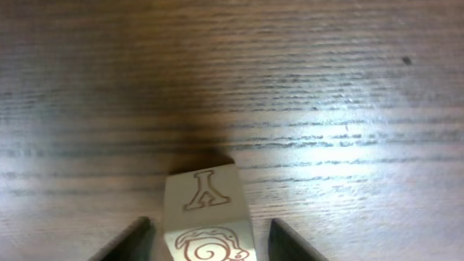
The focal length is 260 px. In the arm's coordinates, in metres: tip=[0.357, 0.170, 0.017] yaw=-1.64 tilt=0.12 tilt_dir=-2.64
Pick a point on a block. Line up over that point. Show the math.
Block: pixel (207, 222)
Spot straight below the gripper: (207, 230)
Offset right in the picture ≈ -0.001 m
Offset up in the picture ≈ 0.008 m
Picture right, in the arm's axes = (cos(yaw), sin(yaw)) = (cos(-1.64), sin(-1.64)) = (-0.069, -0.998)
Picture up, in the arm's axes = (-sin(yaw), cos(yaw)) = (0.998, -0.069)
Move = offset right × picture right + offset up × picture up = -0.001 × (-0.069, -0.998) + 0.008 × (0.998, -0.069) = (0.008, 0.000) m
New position = tip + move = (0.357, 0.170) + (0.008, 0.000) = (0.365, 0.170) m
Distance to move = √(0.008² + 0.000²) = 0.008 m
Lined up before moving (within 0.02 m)? 0.008 < 0.02, so yes
